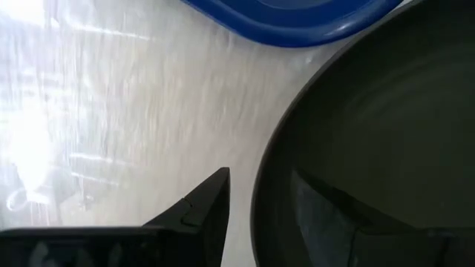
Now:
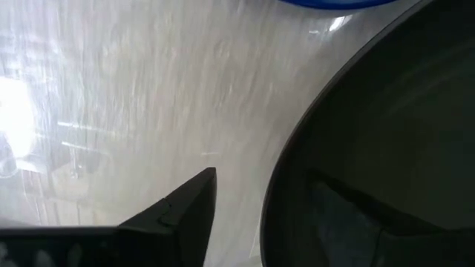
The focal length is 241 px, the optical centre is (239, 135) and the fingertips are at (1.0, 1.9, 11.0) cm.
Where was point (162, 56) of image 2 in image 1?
[170, 85]
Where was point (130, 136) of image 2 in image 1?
[143, 152]
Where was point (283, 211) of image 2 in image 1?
[273, 213]
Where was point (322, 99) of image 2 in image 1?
[296, 104]
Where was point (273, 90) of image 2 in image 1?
[259, 109]
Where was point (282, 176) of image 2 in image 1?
[266, 177]
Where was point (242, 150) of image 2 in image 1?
[236, 160]
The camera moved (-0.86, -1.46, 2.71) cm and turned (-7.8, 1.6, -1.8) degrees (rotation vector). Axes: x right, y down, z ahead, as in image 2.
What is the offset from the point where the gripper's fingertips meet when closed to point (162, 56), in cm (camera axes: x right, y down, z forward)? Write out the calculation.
Same point in image 1: (170, 85)
Lens distortion: small
With the camera's turn undone = (170, 85) rotated by (7.8, -1.6, 1.8) degrees = (162, 47)
Parallax in y = 47 - 56 = -9 px, too small to triangulate
Depth by eye ≈ 13.0 cm
Right of the camera = (x - centre x) · depth / focal length = (162 - 239) · 13.0 / 241 = -4.2 cm
Down from the camera = (y - centre y) · depth / focal length = (56 - 135) · 13.0 / 241 = -4.3 cm
Offset = (right, down, depth) - fingertips = (-4.2, -4.3, 13.0) - (1.0, 1.9, 11.0) = (-5.2, -6.2, 2.0) cm
Is that point where the fingertips would close? no
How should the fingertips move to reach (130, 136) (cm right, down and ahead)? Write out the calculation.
Same point in image 1: (143, 152)
Lens distortion: small
With the camera's turn undone = (143, 152) rotated by (7.8, -1.6, 1.8) degrees = (135, 116)
Parallax in y = 116 - 136 = -20 px
Pixels from centre = 116 - 135 = -19 px
Depth = (focal length · move down - pixels from centre · move ahead) / parallax = (241 · (-1.46) - (-19) · 2.71) / (-20) = (-351.86 - (-51.49)) / (-20) = -300.37 / (-20) = 15.0 cm
Right of the camera = (x - centre x) · depth / focal length = (130 - 239) · 15.0 / 241 = -6.8 cm
Down from the camera = (y - centre y) · depth / focal length = (136 - 135) · 15.0 / 241 = 0.1 cm
Offset = (right, down, depth) - fingertips = (-6.8, 0.1, 15.0) - (1.0, 1.9, 11.0) = (-7.8, -1.8, 4.0) cm
Is that point where the fingertips would close? no
